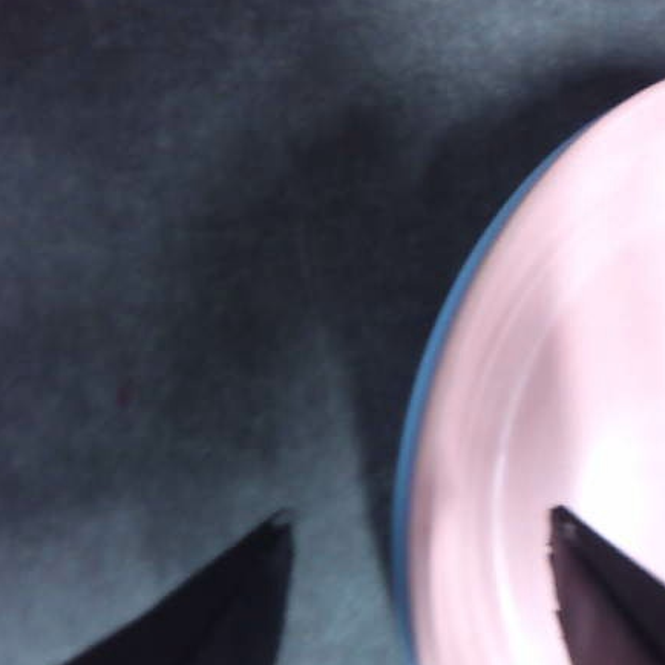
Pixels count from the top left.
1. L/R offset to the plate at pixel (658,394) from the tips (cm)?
5.8 to the right
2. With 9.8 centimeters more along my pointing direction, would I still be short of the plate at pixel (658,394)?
No.
